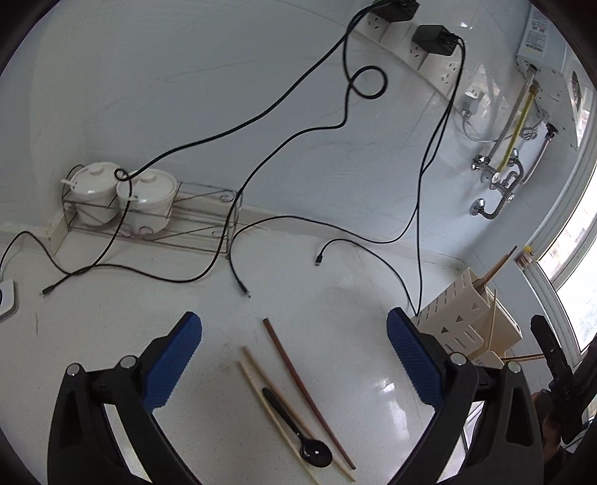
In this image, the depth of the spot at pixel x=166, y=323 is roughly 0.245 metres.
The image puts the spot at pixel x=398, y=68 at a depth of 0.260 metres.
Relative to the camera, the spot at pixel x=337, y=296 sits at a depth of 0.401 metres.
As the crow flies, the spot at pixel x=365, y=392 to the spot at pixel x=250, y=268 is 0.267 metres.
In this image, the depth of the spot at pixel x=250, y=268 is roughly 0.370 metres.
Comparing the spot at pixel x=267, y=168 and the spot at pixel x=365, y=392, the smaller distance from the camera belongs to the spot at pixel x=365, y=392.
